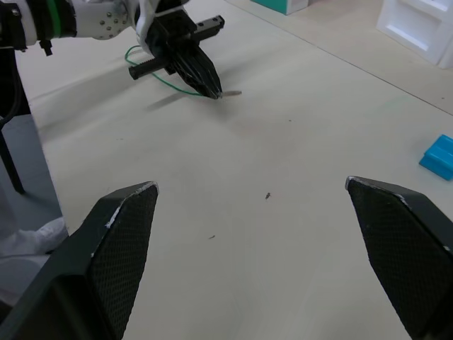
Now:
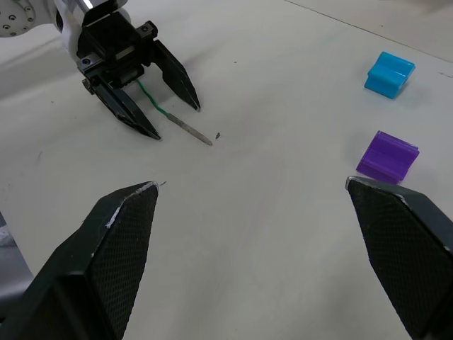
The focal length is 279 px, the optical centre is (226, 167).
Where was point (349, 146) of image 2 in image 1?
hidden
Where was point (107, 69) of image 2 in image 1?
moved
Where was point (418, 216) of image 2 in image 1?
on the gripper
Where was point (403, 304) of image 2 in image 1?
on the gripper
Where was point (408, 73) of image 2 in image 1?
out of view
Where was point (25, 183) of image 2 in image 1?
hidden
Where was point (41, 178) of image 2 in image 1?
hidden
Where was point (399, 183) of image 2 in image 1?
hidden
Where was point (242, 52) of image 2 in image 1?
[300, 111]
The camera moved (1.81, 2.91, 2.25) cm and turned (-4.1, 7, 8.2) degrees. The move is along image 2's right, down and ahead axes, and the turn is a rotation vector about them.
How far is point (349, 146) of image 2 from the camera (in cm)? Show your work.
Match in image 1: hidden, so can't triangulate
Depth: about 21.9 cm
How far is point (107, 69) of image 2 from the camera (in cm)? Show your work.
Match in image 1: it moved, so can't triangulate
Depth: about 24.4 cm
